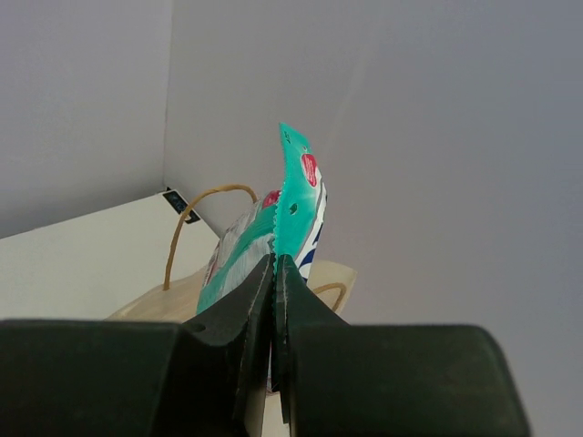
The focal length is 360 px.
how far between the spot at 173,269 and the spot at 348,90
Use centimeters. Don't use digits.
Answer: forty-six centimetres
Is the point at 293,195 set back farther from the camera than the spot at 173,269?
Answer: no
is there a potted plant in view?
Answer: no, there's no potted plant here.
What's the range from the camera to the spot at 320,16 in centimeters? Don't use digits.
Answer: forty-five centimetres
Note to self: check how much farther the spot at 285,274 is from the camera than the spot at 119,358. Use centimeters. Don't use digits.
Answer: nine centimetres
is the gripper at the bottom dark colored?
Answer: yes, it's black
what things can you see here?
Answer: teal patterned item, tan bag with handles, black gripper, pale surface, small dark object
